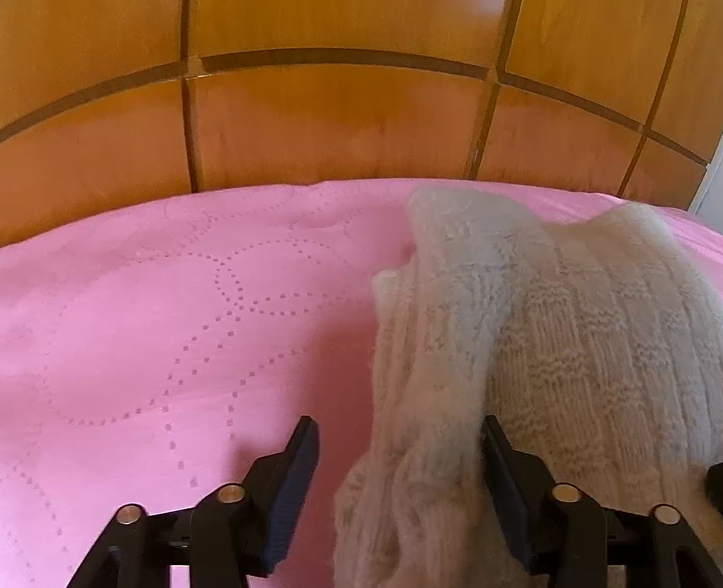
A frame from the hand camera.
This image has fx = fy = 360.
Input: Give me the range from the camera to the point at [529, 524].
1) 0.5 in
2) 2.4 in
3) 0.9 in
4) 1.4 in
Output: 2) 2.4 in
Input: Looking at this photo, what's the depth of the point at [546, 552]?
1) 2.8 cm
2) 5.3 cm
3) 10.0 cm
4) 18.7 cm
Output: 2) 5.3 cm
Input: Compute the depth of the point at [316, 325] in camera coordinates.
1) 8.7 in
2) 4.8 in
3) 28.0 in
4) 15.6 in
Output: 1) 8.7 in
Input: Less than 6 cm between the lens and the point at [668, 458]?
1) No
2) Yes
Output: 1) No
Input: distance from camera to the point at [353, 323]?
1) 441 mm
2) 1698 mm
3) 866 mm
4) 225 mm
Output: 4) 225 mm
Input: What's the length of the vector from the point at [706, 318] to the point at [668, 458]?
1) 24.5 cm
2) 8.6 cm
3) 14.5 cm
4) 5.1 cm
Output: 2) 8.6 cm
